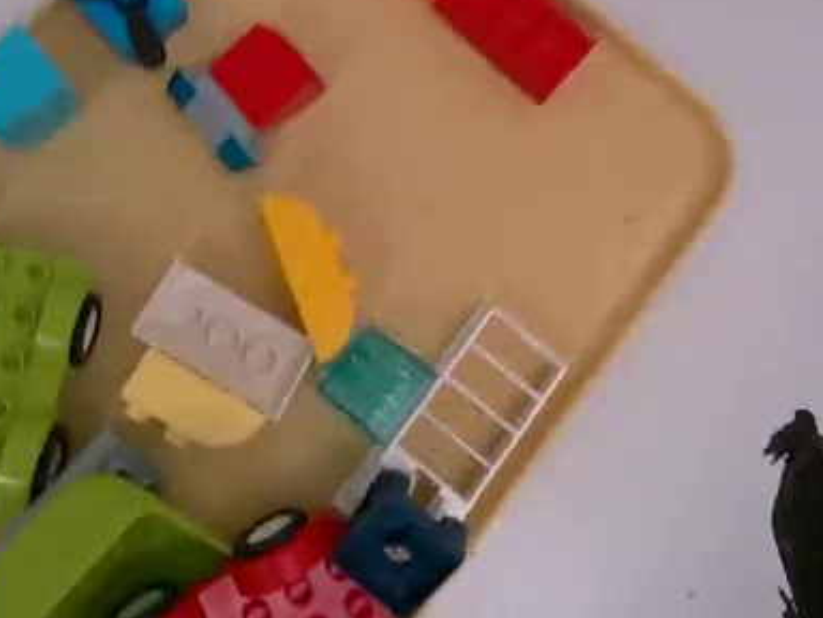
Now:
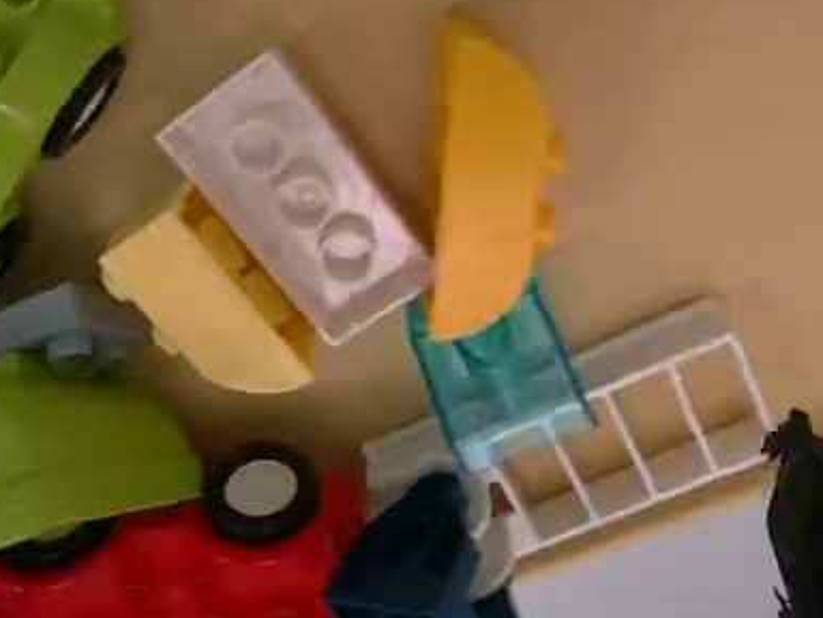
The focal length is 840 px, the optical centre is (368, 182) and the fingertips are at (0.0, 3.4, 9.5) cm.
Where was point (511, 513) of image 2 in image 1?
[439, 488]
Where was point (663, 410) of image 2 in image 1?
[492, 378]
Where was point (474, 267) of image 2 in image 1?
[321, 310]
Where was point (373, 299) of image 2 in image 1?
[288, 379]
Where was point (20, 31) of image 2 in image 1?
[41, 295]
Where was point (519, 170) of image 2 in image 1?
[320, 251]
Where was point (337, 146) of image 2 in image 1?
[231, 297]
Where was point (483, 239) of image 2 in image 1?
[318, 294]
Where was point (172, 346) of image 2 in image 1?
[182, 438]
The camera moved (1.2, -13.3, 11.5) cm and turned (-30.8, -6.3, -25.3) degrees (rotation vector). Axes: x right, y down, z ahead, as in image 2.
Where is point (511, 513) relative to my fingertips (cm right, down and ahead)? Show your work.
In image 1: (439, 488)
Lens distortion: small
Corrected for the turn = (439, 488) rotated by (30.8, 6.3, 25.3) degrees = (491, 58)
Disparity in y = 58 - 513 = -455 px
Pixels from centre = 58 - 182 = -124 px
Depth = (focal length * move down - pixels from centre * move ahead) / disparity = (840 * (-13.3) - (-124) * 11.5) / (-455) = (-11172 - (-1426)) / (-455) = -9746 / (-455) = 21.4 cm
Right of the camera = (x - centre x) * depth / focal length = (511 - 368) * 21.4 / 840 = 3.6 cm
Down from the camera = (y - centre y) * depth / focal length = (513 - 182) * 21.4 / 840 = 8.4 cm
Offset = (right, down, depth) - fingertips = (3.6, 8.4, 21.4) - (0.0, 3.4, 9.5) = (3.6, 5.0, 11.9) cm
If I closed now, would that point be between the fingertips? no
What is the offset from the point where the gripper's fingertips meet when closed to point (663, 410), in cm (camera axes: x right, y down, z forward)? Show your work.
In image 1: (492, 378)
Lens distortion: small
Corrected for the turn = (492, 378) rotated by (30.8, 6.3, 25.3) degrees = (591, -13)
Disparity in y = -13 - 410 = -423 px
Pixels from centre = -13 - 182 = -195 px
Depth = (focal length * move down - pixels from centre * move ahead) / disparity = (840 * (-13.3) - (-195) * 11.5) / (-423) = (-11172 - (-2242.5)) / (-423) = -8929.5 / (-423) = 21.1 cm
Right of the camera = (x - centre x) * depth / focal length = (663 - 368) * 21.1 / 840 = 7.4 cm
Down from the camera = (y - centre y) * depth / focal length = (410 - 182) * 21.1 / 840 = 5.7 cm
Offset = (right, down, depth) - fingertips = (7.4, 5.7, 21.1) - (0.0, 3.4, 9.5) = (7.4, 2.3, 11.6) cm
If I closed now, would that point be between the fingertips? no
